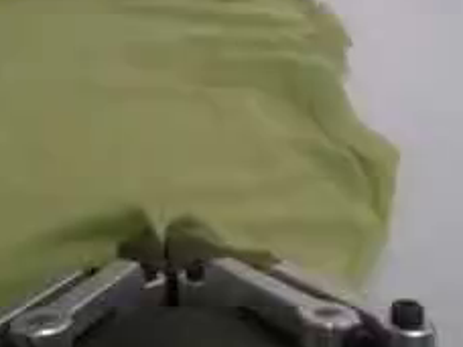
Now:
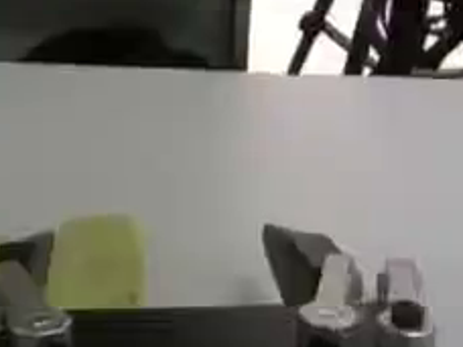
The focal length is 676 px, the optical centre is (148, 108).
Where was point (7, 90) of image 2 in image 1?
out of view
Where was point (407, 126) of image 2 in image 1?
out of view
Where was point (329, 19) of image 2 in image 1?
out of view
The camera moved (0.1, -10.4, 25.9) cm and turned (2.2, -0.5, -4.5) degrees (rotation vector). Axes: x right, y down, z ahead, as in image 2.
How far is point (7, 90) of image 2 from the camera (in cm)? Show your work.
Match in image 1: out of view, so can't triangulate
Depth by eye ≈ 35.9 cm
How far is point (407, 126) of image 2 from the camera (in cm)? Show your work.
Match in image 1: out of view, so can't triangulate
Depth by eye ≈ 31.8 cm
